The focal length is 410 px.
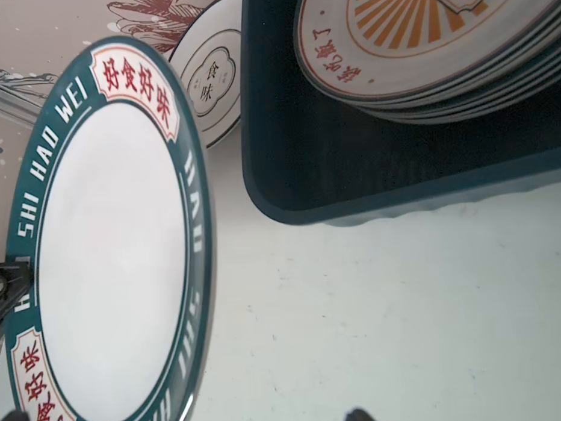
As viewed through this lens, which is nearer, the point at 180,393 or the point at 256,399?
the point at 180,393

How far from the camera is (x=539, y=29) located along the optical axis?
21.6 cm

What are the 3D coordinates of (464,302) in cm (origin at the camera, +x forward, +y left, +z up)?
(26.2, -9.9, -4.8)

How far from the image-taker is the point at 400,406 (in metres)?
0.266

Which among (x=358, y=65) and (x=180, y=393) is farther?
(x=358, y=65)

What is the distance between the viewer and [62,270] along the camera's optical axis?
19.7 cm

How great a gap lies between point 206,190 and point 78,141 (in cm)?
11.6

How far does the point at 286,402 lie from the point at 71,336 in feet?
0.573

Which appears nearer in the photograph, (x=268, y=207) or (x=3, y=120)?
(x=268, y=207)

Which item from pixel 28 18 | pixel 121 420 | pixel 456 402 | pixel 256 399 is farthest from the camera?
pixel 28 18

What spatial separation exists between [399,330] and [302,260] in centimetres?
8.3

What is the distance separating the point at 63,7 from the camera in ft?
1.629

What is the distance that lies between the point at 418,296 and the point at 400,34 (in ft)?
0.499

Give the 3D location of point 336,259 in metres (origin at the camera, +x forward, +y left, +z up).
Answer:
(0.313, -0.036, -0.033)

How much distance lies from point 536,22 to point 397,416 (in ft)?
0.678

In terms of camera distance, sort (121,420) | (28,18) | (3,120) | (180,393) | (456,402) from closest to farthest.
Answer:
(180,393), (121,420), (456,402), (28,18), (3,120)

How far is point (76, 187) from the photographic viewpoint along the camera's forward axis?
0.193 meters

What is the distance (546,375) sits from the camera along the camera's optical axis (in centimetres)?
23.5

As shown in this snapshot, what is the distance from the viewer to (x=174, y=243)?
137mm

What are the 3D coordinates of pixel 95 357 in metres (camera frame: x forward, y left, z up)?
(0.171, 0.084, -0.062)

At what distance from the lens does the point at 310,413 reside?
29.6 centimetres

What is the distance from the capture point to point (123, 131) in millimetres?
163

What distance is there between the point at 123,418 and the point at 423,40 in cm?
24.9
